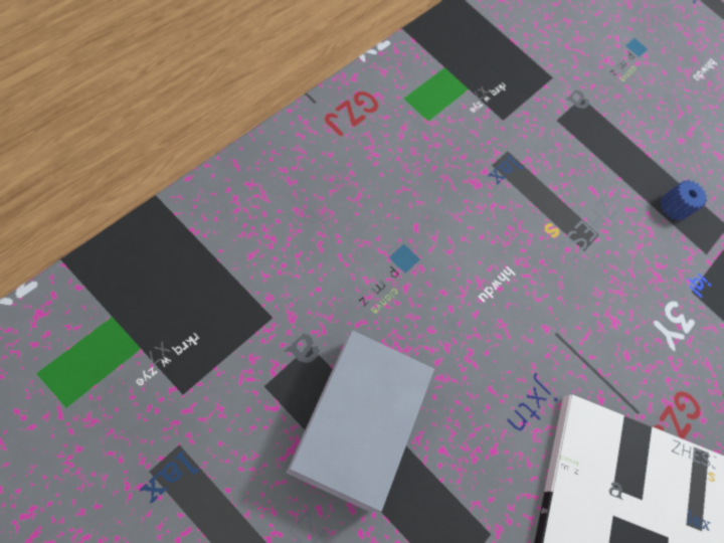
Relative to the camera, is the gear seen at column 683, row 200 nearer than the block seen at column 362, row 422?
Nope
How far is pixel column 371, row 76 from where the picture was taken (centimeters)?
Around 46.2 cm
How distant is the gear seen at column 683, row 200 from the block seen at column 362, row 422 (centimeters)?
Around 29.9 cm
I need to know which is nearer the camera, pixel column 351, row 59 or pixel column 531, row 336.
Pixel column 531, row 336
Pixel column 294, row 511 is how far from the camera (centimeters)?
Around 33.6 cm
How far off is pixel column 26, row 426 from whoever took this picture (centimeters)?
Around 32.6 cm
